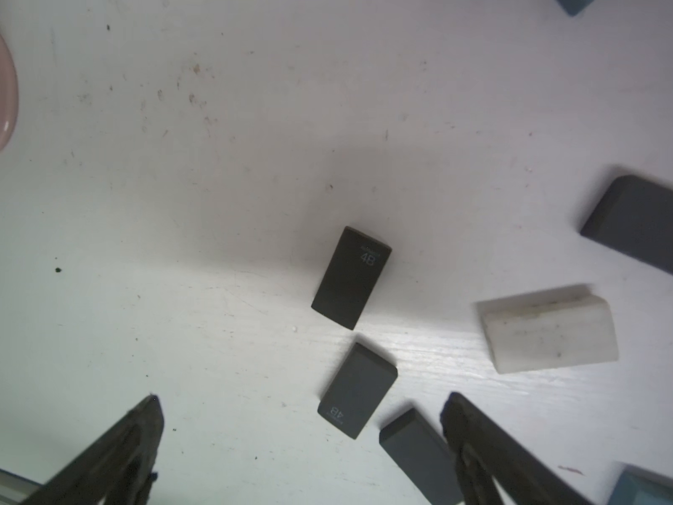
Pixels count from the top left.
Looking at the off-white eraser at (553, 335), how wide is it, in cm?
2.6 cm
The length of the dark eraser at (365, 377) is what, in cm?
4.5 cm
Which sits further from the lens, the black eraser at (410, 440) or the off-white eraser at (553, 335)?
The black eraser
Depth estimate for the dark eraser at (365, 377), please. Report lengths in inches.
5.8 in
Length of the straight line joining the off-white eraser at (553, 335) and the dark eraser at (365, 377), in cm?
8.4 cm
